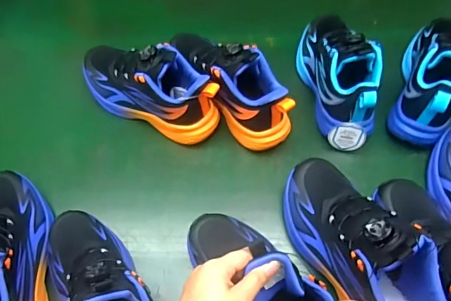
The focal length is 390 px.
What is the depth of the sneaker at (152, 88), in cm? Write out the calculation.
Edge pixels: (84, 55), (220, 116)
Physical size parallel to the image plane ≈ 22.1 cm
Apparent size = √((220 - 84)² + (116 - 55)²) = 149 px
Distance = focal length × physical size / apparent size = 390 × 22.1 / 149 = 57.8 cm
